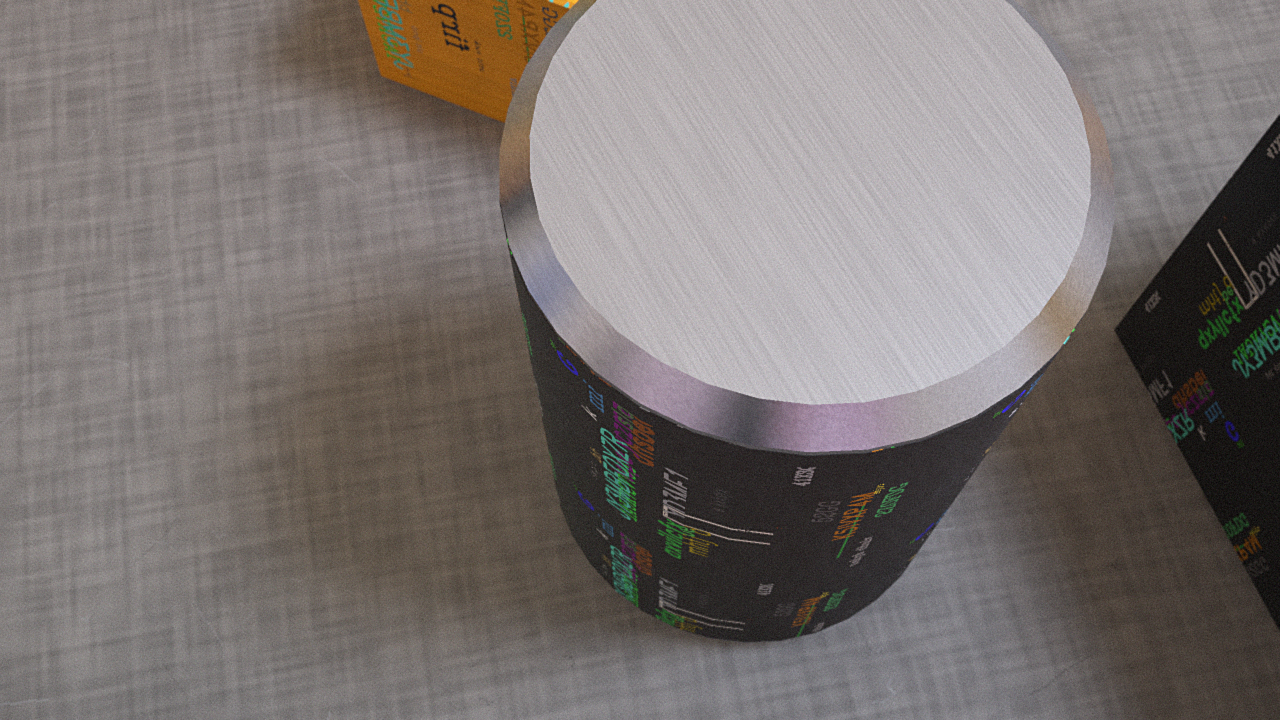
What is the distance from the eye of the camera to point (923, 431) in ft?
0.48

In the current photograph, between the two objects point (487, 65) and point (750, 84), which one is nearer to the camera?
point (750, 84)

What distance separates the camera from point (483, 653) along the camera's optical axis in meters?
0.24

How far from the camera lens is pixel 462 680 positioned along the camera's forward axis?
0.24m

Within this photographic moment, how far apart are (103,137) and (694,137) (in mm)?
180

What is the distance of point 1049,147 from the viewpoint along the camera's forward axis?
0.16 metres

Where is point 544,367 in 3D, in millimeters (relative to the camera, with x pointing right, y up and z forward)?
(-12, -1, 172)

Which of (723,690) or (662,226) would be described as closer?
(662,226)

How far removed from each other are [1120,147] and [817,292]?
0.16 meters

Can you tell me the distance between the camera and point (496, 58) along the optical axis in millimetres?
266

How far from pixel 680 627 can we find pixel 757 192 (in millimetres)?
108

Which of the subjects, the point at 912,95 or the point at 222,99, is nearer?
the point at 912,95

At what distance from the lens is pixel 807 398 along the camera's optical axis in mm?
144

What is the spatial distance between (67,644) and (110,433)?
0.135 feet

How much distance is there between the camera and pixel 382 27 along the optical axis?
0.899 ft

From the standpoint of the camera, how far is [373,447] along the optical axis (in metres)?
0.26

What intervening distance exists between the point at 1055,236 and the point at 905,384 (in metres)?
0.03

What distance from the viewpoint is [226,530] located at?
0.826ft

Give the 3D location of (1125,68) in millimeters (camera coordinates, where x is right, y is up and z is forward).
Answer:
(107, 64, 293)

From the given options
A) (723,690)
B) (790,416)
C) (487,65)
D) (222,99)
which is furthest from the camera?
(222,99)

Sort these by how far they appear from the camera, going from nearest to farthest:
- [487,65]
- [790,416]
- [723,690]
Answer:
[790,416] < [723,690] < [487,65]

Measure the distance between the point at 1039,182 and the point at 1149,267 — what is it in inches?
5.23

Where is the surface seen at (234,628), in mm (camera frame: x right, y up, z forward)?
(-75, -49, 244)
